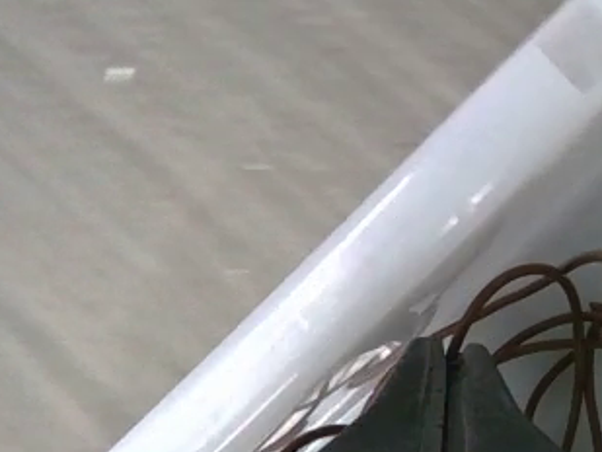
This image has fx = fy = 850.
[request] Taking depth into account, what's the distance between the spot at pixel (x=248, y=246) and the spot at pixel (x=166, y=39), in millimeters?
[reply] Around 46 mm, point to point.
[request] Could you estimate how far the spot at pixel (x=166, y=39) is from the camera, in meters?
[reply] About 0.184 m from the camera.
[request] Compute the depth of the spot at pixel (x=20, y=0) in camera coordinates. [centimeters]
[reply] 19.6 cm from the camera.
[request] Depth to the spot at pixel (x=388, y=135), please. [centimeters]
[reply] The spot at pixel (x=388, y=135) sits about 16.6 cm away.
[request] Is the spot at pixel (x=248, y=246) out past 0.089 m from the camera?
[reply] yes
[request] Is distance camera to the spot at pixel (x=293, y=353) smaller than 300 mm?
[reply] yes
